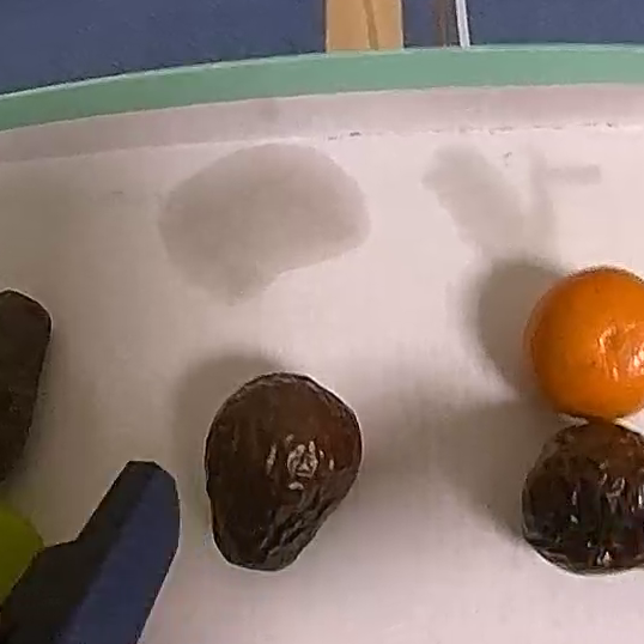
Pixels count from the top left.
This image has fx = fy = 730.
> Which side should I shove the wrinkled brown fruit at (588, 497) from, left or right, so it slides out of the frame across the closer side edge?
Left.
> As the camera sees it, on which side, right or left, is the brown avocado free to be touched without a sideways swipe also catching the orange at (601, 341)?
Left.
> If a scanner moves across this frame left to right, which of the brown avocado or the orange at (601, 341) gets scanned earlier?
The brown avocado.
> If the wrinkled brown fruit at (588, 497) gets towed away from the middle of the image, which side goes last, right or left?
Left.
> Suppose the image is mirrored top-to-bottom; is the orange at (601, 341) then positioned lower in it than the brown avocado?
Yes.
